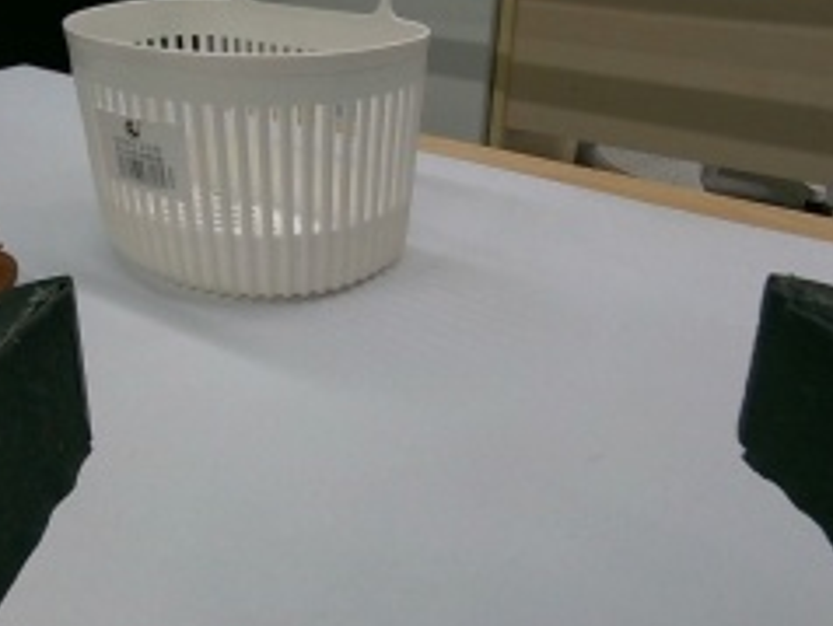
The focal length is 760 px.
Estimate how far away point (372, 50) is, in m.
0.27
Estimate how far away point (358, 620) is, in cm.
17.6
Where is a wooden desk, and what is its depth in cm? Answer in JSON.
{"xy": [817, 36], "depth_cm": 120.6}
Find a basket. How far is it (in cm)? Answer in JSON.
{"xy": [246, 159], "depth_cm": 27.8}
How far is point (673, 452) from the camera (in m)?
0.23
